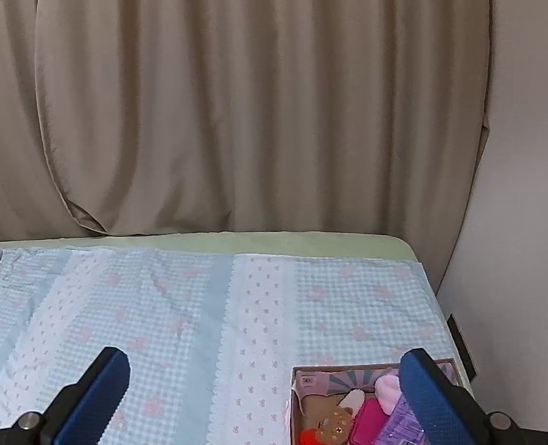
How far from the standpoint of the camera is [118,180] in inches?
35.39

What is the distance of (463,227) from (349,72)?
596 millimetres

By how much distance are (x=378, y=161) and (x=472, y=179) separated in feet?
1.057

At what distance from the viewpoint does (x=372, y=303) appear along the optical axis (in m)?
0.747

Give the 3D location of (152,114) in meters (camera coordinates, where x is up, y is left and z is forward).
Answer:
(0.314, 0.336, 0.831)

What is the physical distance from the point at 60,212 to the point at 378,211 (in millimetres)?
1086

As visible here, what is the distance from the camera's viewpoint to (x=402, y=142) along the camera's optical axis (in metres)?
0.904

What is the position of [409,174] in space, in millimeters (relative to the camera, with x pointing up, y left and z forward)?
(156, -417, 929)

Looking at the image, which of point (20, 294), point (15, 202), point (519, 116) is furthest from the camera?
point (15, 202)

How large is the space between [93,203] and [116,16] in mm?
582

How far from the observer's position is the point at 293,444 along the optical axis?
40.1 centimetres

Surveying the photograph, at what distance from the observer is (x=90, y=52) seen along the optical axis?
68.3cm

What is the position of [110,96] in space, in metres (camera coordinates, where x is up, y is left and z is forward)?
(0.357, 0.439, 0.755)

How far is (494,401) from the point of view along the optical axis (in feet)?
2.013

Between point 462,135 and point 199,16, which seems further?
point 462,135

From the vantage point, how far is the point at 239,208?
101.9cm

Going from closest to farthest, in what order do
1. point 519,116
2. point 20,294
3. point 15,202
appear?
1. point 519,116
2. point 20,294
3. point 15,202

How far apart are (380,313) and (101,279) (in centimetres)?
76.8

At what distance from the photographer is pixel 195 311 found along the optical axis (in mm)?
737

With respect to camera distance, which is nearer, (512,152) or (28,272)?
(512,152)

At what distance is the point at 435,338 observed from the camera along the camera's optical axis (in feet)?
2.114

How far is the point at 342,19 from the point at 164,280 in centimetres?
86.4
